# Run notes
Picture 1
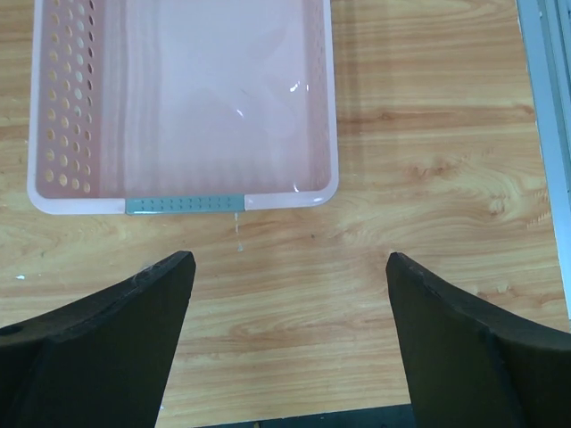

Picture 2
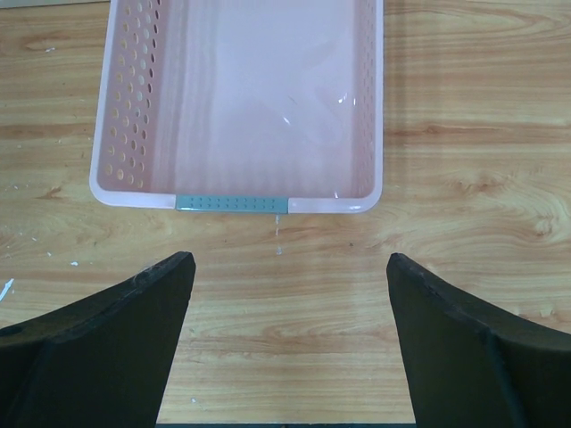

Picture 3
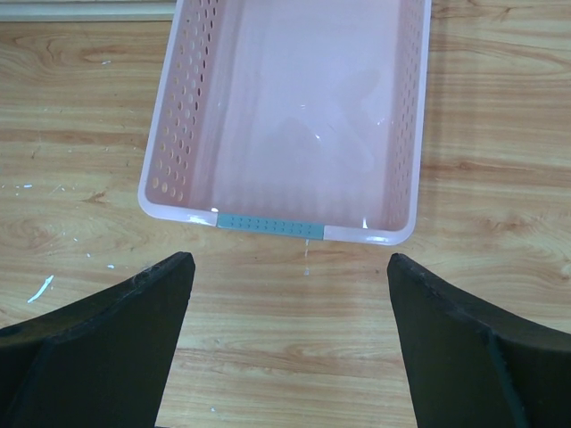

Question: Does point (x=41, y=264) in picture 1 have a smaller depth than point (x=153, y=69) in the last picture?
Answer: Yes.

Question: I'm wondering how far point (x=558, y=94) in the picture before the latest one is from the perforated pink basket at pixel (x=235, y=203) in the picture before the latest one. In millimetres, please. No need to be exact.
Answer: Roughly 321 mm.

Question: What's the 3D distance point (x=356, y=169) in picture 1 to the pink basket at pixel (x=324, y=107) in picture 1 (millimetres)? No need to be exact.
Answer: Roughly 86 mm.

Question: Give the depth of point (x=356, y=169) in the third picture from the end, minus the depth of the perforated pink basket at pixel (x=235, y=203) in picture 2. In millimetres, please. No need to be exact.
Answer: 80 mm.

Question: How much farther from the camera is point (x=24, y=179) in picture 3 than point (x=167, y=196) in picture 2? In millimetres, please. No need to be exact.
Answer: 128 mm.

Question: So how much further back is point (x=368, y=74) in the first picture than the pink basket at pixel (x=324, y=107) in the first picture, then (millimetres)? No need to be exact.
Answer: Roughly 78 mm.

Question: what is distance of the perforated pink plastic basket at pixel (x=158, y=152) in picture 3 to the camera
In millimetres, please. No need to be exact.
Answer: Roughly 310 mm.

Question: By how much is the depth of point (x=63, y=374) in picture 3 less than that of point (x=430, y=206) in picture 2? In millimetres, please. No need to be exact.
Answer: 269 mm.

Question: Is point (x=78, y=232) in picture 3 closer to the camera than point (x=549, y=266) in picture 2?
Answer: No.

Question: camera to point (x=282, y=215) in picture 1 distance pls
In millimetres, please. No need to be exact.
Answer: Roughly 344 mm.

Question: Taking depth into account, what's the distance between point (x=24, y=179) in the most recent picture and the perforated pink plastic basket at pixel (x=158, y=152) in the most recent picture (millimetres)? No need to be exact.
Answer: Roughly 190 mm.

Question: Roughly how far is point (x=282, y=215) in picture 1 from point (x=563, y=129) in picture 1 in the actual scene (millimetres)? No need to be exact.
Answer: Roughly 307 mm.

